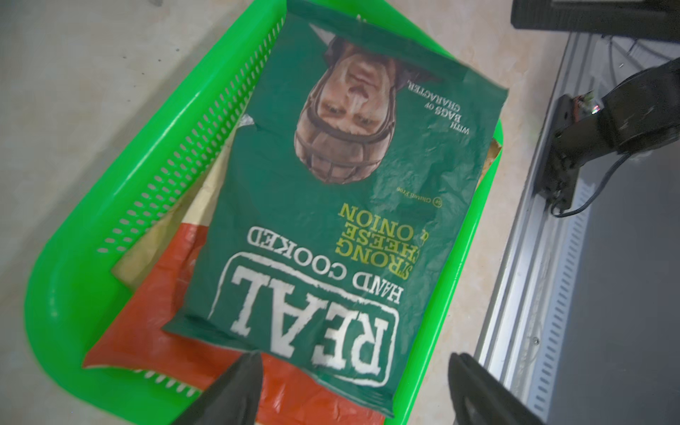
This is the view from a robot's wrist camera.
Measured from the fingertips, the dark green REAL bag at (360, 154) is 13.0 cm away.
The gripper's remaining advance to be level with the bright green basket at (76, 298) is 5.0 cm.
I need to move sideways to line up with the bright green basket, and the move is 16.9 cm to the left.
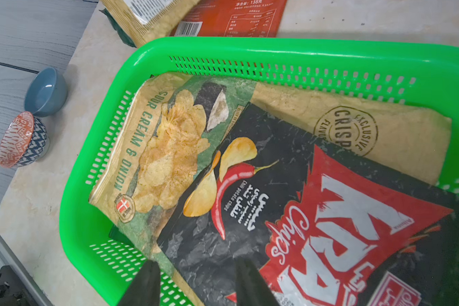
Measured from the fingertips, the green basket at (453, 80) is 19.3 cm away.
